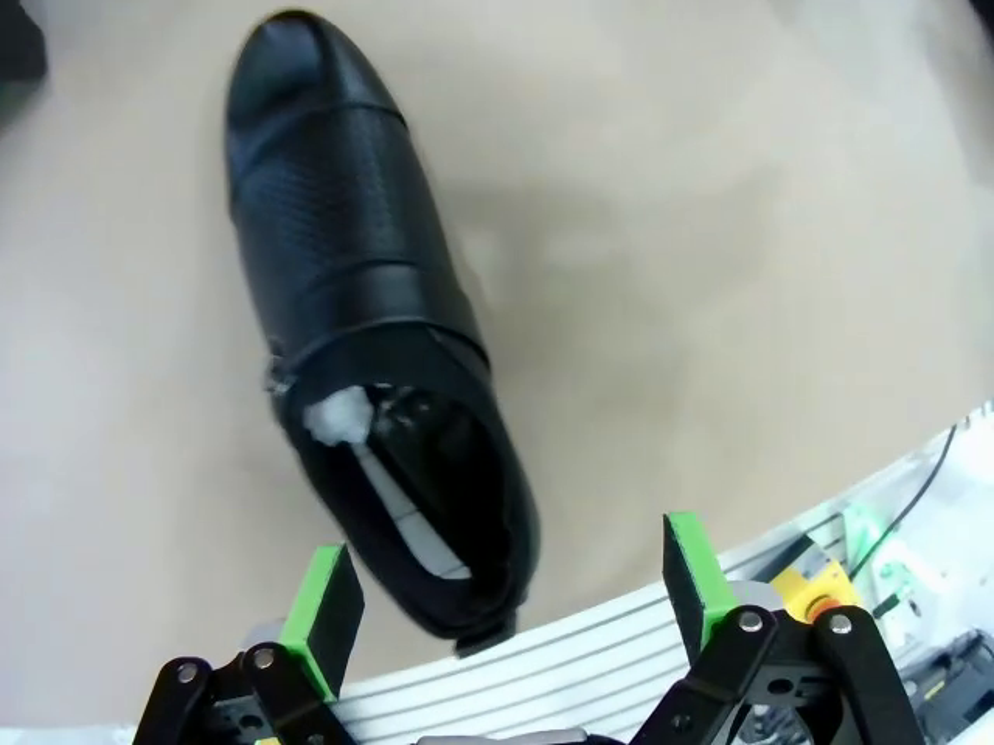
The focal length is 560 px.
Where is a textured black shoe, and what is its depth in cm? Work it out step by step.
Pixel: (298, 190)
Opposite edges: (272, 366), (468, 301)
Apparent span = sqrt((468 - 272)**2 + (366 - 301)**2) = 206 px
Physical span ~ 7.1 cm
Depth = focal length * physical span / apparent span = 560 * 7.1 / 206 = 19.3 cm
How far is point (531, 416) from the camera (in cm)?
26.8
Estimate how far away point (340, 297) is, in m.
0.17
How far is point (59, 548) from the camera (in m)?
0.27
